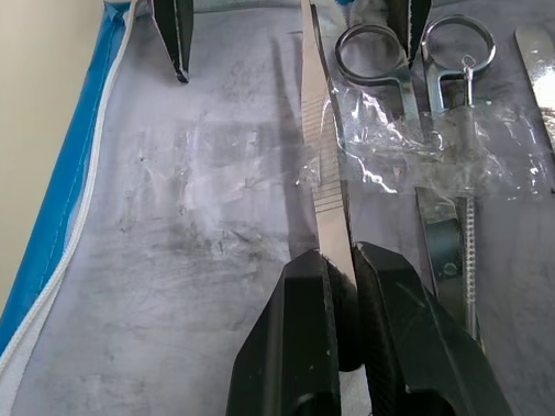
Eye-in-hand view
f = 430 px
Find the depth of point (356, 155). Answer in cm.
approx. 11.6 cm
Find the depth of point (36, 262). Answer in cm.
approx. 11.4 cm
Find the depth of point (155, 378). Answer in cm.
approx. 9.7 cm
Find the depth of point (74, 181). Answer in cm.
approx. 12.7 cm
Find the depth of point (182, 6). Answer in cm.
approx. 13.4 cm
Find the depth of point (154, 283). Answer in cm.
approx. 10.8 cm
